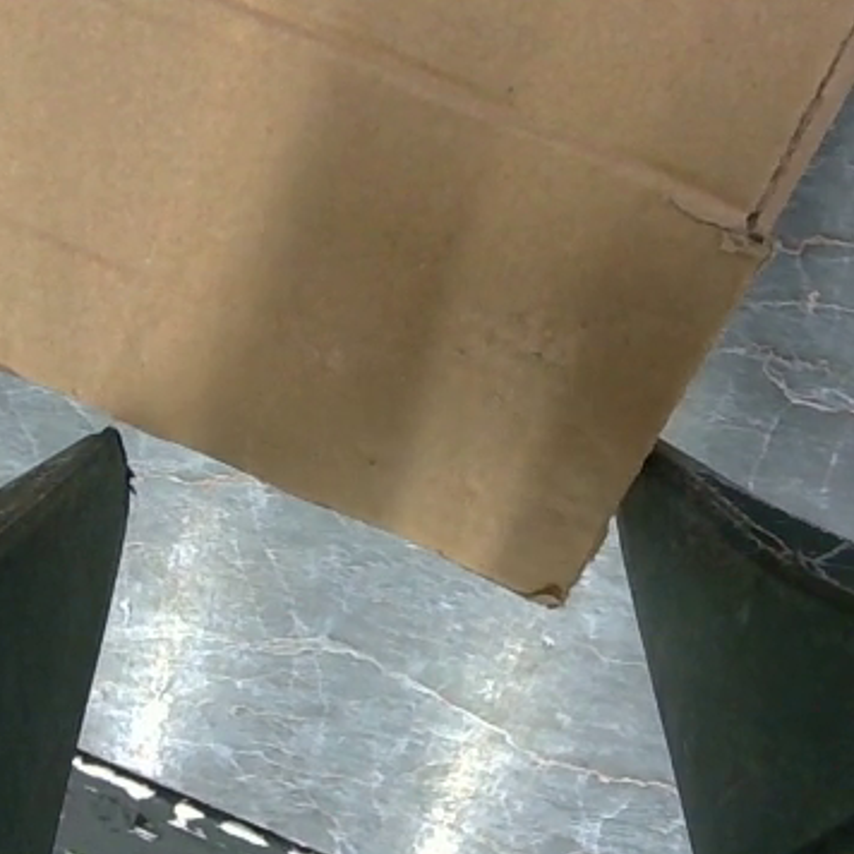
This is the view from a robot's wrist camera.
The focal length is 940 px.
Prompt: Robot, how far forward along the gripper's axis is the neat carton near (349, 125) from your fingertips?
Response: 1.1 cm

